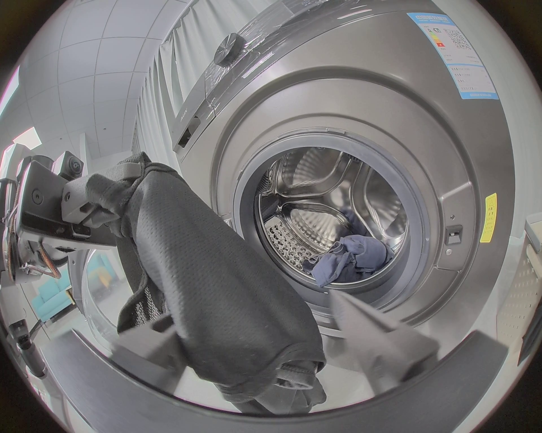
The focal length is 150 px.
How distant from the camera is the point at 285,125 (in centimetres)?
17.0

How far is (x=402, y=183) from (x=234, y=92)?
246 mm

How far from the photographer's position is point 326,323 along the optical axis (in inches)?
10.52

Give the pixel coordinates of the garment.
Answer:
(226,304)

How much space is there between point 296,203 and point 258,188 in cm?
27.0

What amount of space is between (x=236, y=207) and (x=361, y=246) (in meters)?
0.313

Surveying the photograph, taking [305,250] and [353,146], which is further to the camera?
[305,250]

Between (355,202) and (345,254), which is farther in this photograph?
(355,202)

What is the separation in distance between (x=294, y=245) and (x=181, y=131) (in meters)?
0.503

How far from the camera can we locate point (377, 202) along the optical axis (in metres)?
0.376

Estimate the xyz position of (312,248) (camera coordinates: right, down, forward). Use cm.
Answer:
(15.9, 12.7, 55.8)

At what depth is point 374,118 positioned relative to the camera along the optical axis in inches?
4.34

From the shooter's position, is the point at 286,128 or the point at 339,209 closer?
the point at 286,128

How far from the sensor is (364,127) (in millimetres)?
120

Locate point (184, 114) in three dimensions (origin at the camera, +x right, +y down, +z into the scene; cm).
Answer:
(-19.6, -23.1, 26.0)

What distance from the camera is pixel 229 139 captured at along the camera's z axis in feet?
0.741

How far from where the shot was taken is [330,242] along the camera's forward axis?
528mm

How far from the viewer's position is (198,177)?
12.45 inches
